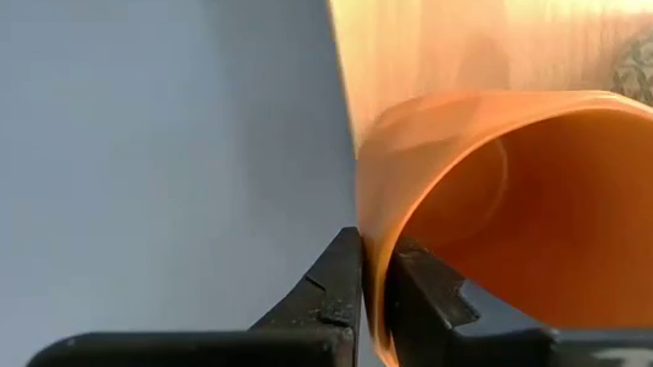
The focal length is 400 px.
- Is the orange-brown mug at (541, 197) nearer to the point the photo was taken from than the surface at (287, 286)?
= Yes.
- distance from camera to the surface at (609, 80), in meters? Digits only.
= 0.176
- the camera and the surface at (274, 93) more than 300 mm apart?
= No.
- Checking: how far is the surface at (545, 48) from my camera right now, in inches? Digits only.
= 6.7
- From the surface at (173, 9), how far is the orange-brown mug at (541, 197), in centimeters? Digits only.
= 18.4
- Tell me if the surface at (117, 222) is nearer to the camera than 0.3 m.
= Yes.
